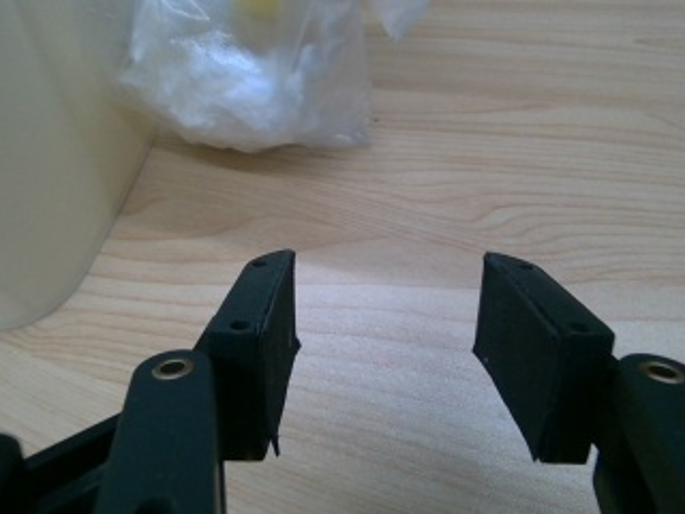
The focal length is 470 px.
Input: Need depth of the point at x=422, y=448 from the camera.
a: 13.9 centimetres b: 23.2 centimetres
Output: a
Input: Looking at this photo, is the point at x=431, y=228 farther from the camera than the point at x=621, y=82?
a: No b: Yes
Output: a
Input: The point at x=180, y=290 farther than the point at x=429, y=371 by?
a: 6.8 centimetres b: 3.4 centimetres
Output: b
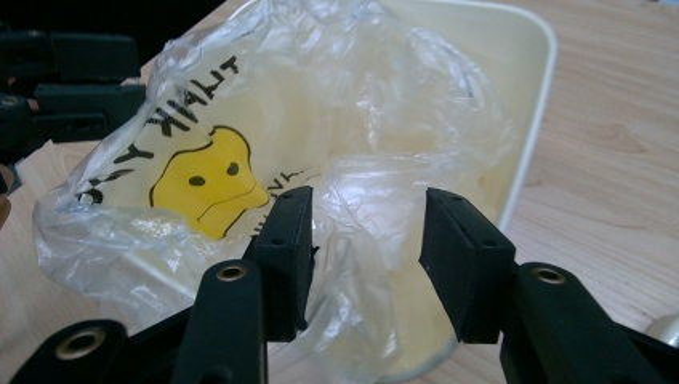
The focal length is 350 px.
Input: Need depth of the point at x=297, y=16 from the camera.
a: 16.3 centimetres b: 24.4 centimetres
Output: a
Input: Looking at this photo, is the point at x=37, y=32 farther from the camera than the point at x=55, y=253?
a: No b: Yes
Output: b
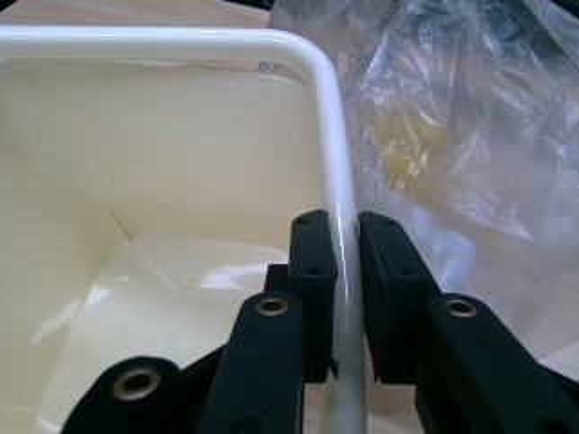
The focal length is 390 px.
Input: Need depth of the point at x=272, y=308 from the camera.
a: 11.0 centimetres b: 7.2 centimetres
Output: b
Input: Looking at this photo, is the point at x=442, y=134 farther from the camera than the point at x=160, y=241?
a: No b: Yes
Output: a
